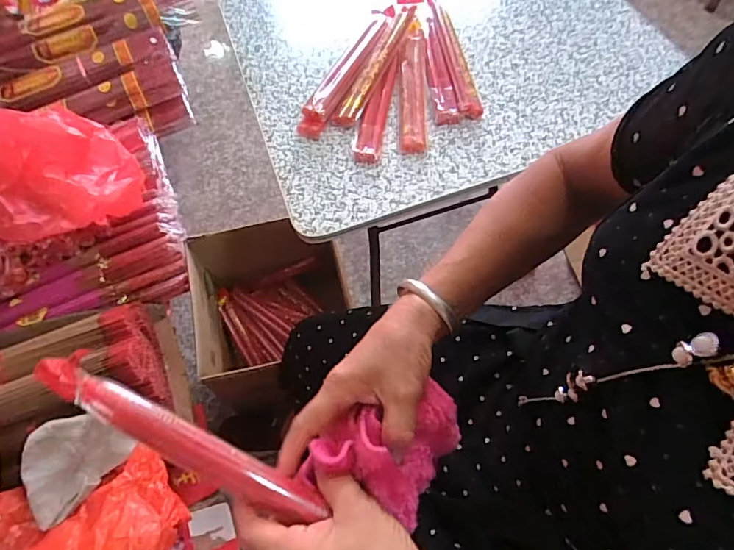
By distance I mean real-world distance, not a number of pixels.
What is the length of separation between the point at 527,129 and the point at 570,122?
0.065 meters

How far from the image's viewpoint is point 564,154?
15.88 inches

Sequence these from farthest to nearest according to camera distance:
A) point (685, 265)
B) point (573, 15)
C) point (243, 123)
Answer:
point (243, 123)
point (573, 15)
point (685, 265)

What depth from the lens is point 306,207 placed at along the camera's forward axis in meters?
0.667

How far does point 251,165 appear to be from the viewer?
1.524 meters

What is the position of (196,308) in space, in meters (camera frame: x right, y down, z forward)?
(-0.359, 0.071, 0.997)

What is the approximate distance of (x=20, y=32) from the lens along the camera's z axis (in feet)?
4.192

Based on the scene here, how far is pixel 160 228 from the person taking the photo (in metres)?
1.005

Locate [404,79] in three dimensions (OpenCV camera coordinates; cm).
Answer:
(6.0, -31.0, 74.9)

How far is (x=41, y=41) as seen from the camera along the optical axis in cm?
129.7

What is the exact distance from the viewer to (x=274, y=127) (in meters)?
0.750

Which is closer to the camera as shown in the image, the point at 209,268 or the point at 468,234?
the point at 468,234

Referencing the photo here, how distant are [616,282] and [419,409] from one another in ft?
0.545

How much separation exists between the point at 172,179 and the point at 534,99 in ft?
3.763

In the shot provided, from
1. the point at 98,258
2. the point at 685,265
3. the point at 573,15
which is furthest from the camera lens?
the point at 98,258

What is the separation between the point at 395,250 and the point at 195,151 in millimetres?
750

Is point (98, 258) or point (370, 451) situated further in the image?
point (98, 258)

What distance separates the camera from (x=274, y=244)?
107.1cm

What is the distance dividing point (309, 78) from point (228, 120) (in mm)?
903

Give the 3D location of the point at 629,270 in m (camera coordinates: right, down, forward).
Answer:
(0.141, -0.002, 0.253)

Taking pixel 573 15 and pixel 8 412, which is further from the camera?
pixel 573 15

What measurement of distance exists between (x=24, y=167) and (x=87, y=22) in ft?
2.219

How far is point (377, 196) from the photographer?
668 mm
